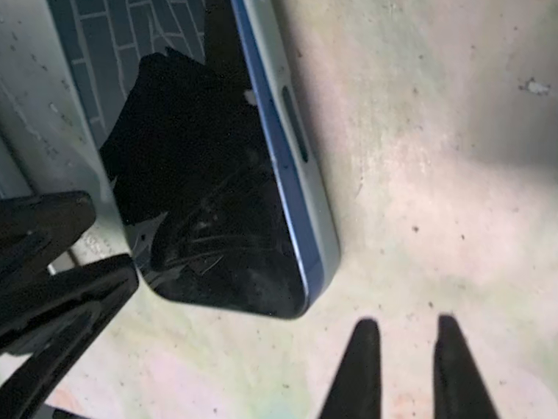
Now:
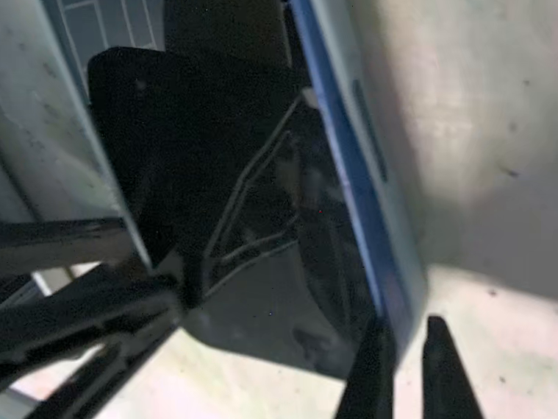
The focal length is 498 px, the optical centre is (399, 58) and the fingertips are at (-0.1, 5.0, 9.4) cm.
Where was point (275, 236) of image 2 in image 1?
[230, 208]
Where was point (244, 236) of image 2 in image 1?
[203, 209]
